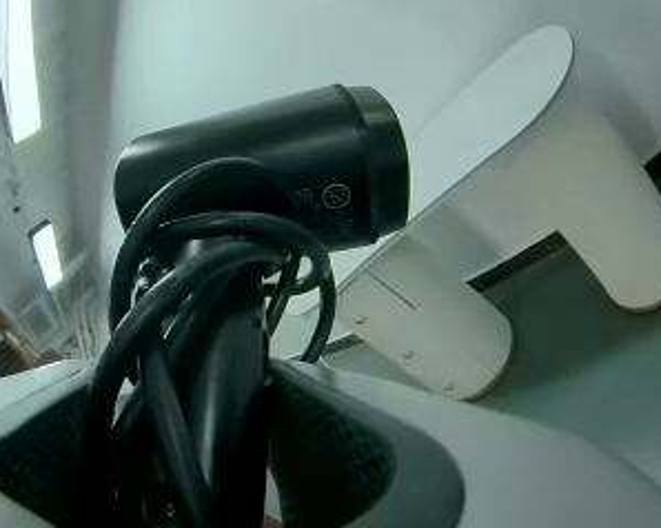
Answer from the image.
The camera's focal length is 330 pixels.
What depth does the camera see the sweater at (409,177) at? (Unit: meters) Sweater not found
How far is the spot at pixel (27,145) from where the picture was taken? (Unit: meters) Approx. 1.47m
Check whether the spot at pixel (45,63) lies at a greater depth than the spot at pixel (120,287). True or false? True
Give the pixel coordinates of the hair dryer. (265,169)
